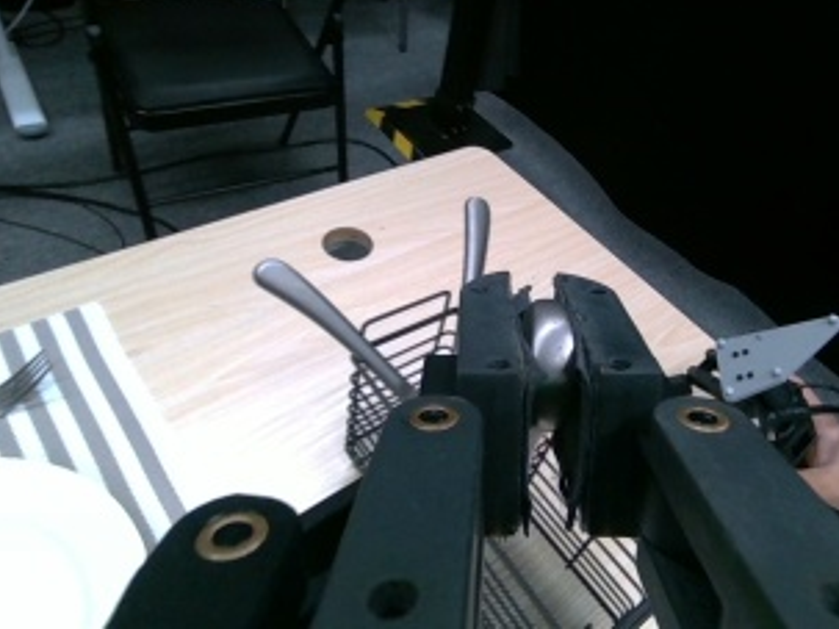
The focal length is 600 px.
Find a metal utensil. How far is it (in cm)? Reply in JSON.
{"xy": [275, 275], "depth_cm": 31.3}
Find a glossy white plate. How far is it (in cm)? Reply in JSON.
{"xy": [20, 552], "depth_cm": 34.9}
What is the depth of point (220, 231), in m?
0.57
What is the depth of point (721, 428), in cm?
7.1
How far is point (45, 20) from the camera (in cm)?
195.3
